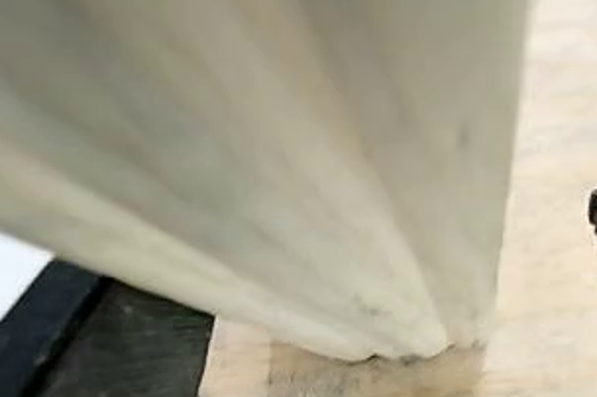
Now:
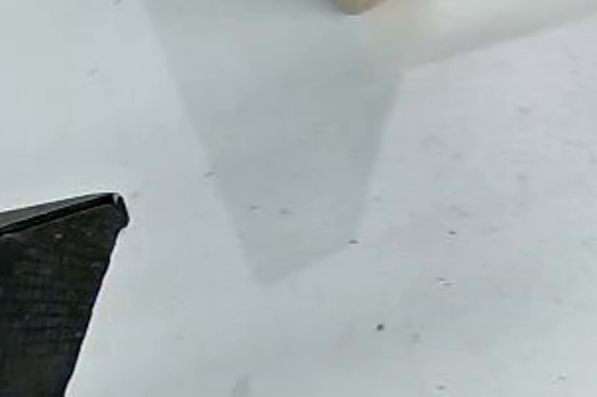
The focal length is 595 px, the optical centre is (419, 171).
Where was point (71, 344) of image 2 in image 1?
on the gripper
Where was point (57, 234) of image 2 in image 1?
on the gripper
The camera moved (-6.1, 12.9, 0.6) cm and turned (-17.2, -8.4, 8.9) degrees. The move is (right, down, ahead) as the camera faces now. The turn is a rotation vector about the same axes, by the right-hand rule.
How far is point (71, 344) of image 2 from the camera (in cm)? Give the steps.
Same point in image 1: it moves with the camera, so can't triangulate
Estimated depth ~ 8.6 cm
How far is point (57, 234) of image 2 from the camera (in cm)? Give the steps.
Same point in image 1: it moves with the camera, so can't triangulate
Estimated depth ~ 8.3 cm
